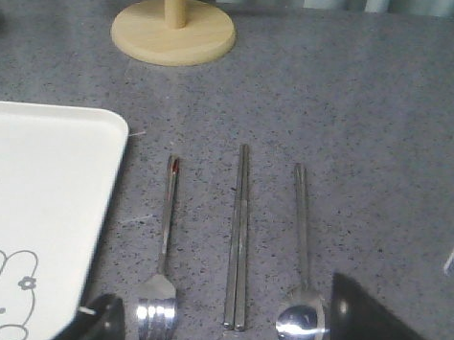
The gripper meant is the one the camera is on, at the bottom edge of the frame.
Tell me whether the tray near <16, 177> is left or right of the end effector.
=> Left.
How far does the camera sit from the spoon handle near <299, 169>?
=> 16.5in.
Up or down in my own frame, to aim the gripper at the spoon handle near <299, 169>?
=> Down.
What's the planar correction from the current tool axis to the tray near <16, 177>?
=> Left by 6.9in, then down by 2.1in.
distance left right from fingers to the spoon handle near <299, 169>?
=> Right by 2.5in.
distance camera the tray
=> 15.5in.
